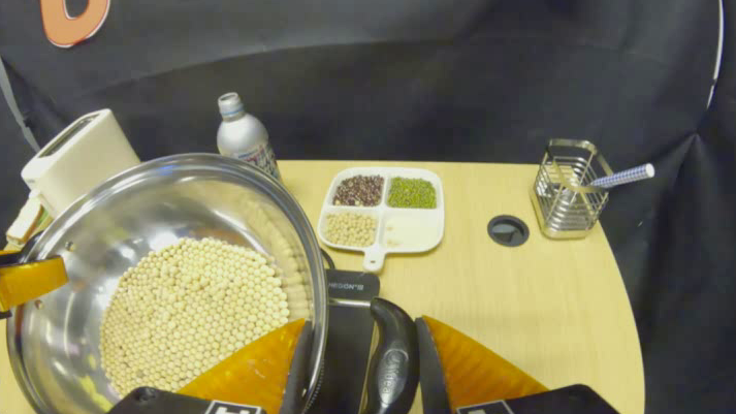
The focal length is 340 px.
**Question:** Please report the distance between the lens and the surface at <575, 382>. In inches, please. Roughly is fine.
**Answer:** Estimated at 9 inches.

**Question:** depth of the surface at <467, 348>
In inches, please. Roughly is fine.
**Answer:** It's about 4 inches away.

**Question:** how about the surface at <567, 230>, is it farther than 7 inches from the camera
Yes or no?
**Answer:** Yes

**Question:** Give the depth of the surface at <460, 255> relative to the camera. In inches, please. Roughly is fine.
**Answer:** Its depth is about 15 inches.

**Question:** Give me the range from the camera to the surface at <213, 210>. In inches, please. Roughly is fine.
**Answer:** I'd say 9 inches.

